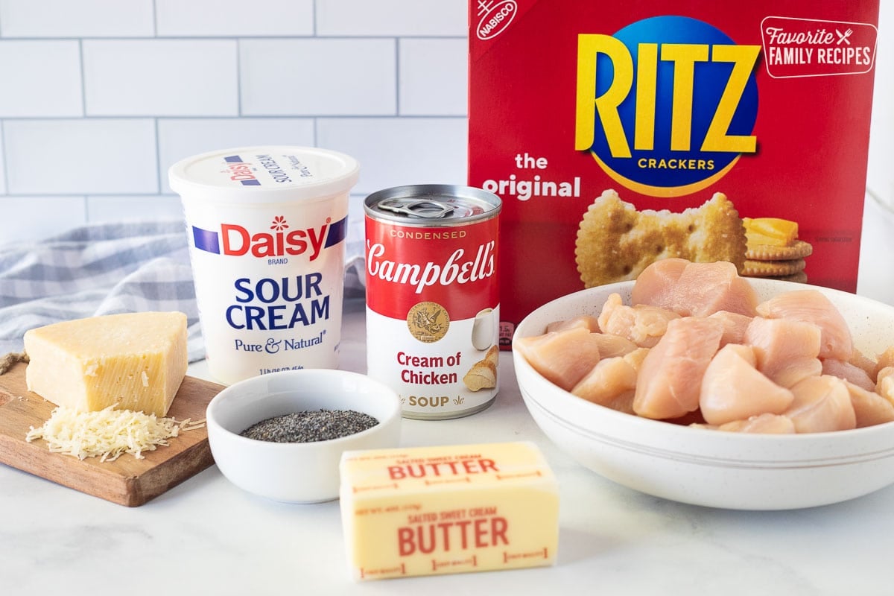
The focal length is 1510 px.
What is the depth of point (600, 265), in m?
0.839
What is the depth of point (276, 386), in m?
0.721
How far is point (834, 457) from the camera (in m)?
0.623
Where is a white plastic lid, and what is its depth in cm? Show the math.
Pixel: (264, 174)
Endpoints: (168, 178), (359, 170)
Apparent span = √((359 - 168)² + (178 - 170)²) = 191 px
Real span ≈ 9.8 cm
Distance from the camera = focal length · real span / apparent span = 1510 · 9.8 / 191 = 77.5 cm
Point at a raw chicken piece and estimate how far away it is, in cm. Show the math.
Pixel: (694, 289)
Endpoints: (634, 283), (756, 294)
Apparent span = √((756 - 634)² + (294 - 283)²) = 122 px
Real span ≈ 6.0 cm
Distance from the camera = focal length · real span / apparent span = 1510 · 6.0 / 122 = 74.3 cm
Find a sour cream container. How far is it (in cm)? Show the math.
Pixel: (267, 255)
Endpoints: (263, 147), (270, 371)
Apparent span = √((270 - 263)² + (371 - 147)²) = 224 px
Real span ≈ 11.3 cm
Distance from the camera = focal length · real span / apparent span = 1510 · 11.3 / 224 = 76.2 cm
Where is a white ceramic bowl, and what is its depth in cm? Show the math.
Pixel: (296, 457)
Endpoints: (211, 451), (398, 407)
Apparent span = √((398 - 211)² + (451 - 407)²) = 192 px
Real span ≈ 8.7 cm
Distance from the camera = focal length · real span / apparent span = 1510 · 8.7 / 192 = 68.4 cm
